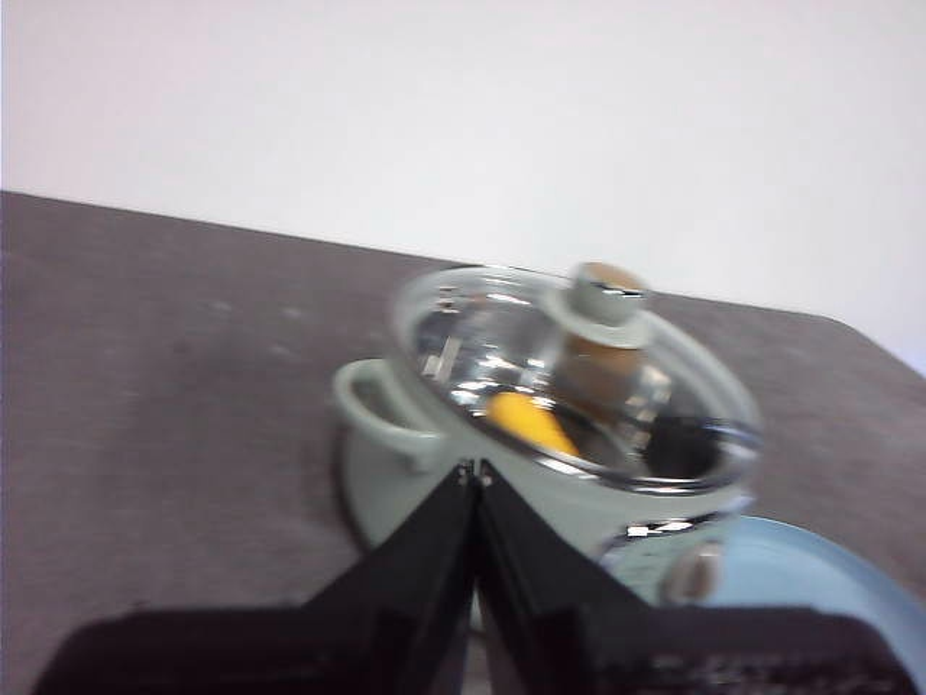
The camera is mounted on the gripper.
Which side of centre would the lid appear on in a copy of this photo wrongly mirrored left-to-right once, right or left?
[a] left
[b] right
a
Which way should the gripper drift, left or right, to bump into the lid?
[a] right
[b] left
a
